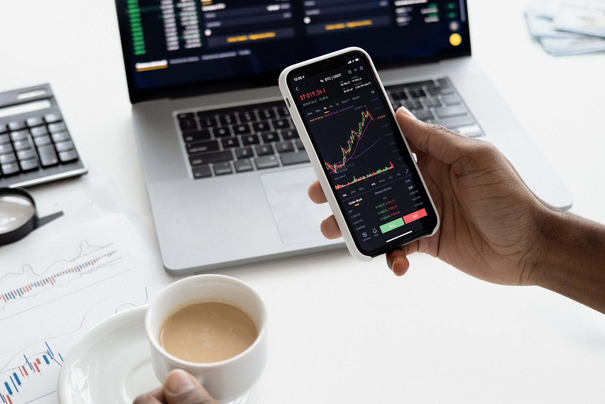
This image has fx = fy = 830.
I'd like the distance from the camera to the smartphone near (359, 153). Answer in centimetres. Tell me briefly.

The smartphone near (359, 153) sits 62.2 cm from the camera.

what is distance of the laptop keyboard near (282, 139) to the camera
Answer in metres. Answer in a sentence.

Looking through the camera, the laptop keyboard near (282, 139) is about 0.736 m away.

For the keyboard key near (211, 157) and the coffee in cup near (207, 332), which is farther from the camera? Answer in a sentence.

Depth comparison of the keyboard key near (211, 157) and the coffee in cup near (207, 332): the farther is the keyboard key.

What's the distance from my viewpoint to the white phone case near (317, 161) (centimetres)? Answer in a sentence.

The white phone case near (317, 161) is at a depth of 60.8 cm.

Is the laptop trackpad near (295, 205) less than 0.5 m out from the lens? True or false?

false

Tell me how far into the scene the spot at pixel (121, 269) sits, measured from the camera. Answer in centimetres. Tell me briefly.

The spot at pixel (121, 269) sits 63.4 cm from the camera.

